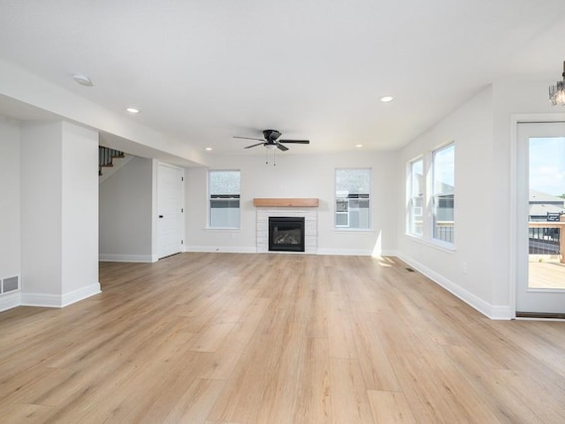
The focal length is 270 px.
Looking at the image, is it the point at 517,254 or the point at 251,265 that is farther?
the point at 251,265

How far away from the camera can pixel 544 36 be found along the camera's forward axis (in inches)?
76.5

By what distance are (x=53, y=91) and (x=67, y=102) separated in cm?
17

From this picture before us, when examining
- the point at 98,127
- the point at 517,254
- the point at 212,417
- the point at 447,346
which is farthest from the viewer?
the point at 98,127

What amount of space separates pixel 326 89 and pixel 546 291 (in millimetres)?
3220

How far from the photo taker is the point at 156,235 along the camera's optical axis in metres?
5.97

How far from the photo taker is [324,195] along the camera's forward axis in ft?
21.7

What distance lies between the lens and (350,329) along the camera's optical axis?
8.25 feet

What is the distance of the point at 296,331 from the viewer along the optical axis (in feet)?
8.20

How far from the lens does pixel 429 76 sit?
2.60m

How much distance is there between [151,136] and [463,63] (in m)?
4.46

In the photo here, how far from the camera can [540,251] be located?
2739 millimetres

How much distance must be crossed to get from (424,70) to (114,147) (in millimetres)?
4718

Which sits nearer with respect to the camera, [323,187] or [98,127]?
[98,127]

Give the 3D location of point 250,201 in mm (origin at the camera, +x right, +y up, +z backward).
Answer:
(-787, 262, -6887)

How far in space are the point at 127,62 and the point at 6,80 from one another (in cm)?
110

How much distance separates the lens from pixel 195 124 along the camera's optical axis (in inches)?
171

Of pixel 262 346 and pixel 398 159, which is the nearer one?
pixel 262 346

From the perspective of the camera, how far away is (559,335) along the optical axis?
233cm

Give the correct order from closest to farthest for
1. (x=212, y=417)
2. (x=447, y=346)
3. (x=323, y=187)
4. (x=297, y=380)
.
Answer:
(x=212, y=417) → (x=297, y=380) → (x=447, y=346) → (x=323, y=187)

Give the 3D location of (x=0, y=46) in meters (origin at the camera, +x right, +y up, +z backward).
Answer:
(-2.27, 1.34, -2.29)

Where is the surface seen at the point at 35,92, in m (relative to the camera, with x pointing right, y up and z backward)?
(-2.45, 1.19, -2.80)

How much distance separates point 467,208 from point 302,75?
2.54 meters
